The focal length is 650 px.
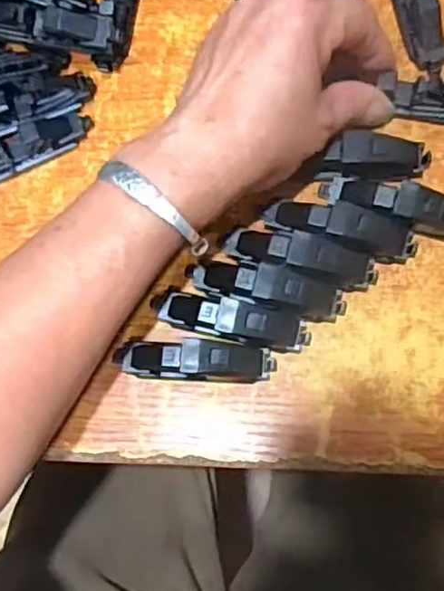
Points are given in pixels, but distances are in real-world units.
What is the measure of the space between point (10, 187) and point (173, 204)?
0.437 ft

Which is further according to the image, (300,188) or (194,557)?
(194,557)

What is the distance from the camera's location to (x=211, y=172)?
29.3 centimetres

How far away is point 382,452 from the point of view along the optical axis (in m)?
0.326

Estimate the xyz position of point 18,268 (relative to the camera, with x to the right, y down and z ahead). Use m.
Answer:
(-0.089, -0.011, 0.283)

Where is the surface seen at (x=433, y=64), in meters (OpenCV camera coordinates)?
(0.112, -0.122, 0.366)

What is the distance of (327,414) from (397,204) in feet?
0.362

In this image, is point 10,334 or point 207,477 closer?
point 10,334

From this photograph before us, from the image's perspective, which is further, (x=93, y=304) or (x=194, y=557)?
(x=194, y=557)

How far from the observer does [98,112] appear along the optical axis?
0.376 metres

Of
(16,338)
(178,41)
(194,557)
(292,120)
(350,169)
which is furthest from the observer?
(194,557)

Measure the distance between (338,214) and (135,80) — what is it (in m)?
0.144

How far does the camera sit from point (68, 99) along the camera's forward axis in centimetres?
37.1

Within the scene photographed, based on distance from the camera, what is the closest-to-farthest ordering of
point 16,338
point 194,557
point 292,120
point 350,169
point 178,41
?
1. point 16,338
2. point 292,120
3. point 350,169
4. point 178,41
5. point 194,557

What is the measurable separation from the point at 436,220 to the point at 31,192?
21.9 centimetres

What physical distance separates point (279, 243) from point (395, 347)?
0.080m

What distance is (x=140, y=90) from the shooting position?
0.379 metres

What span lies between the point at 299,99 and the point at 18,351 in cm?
16.5

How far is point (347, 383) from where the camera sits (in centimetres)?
33.4

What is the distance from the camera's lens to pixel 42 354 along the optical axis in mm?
272

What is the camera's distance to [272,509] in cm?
50.3

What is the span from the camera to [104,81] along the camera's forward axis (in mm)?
381

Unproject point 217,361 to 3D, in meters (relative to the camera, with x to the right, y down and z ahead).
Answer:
(-0.002, 0.034, 0.322)
